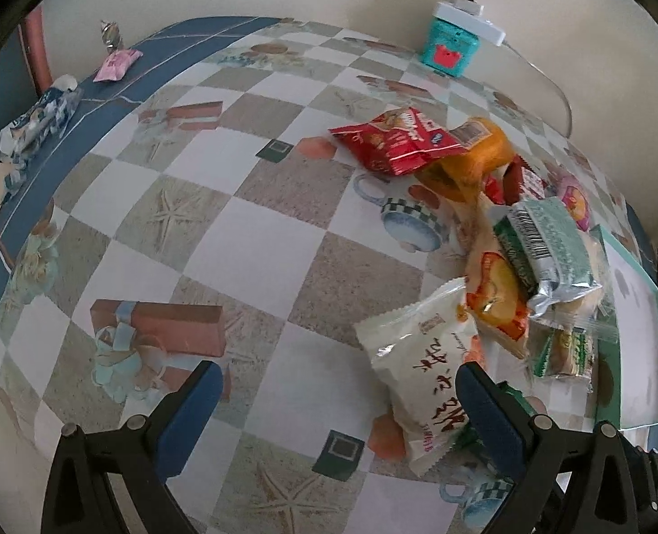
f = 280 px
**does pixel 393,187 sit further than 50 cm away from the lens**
No

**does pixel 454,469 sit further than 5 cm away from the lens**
Yes

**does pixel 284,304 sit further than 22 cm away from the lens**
No

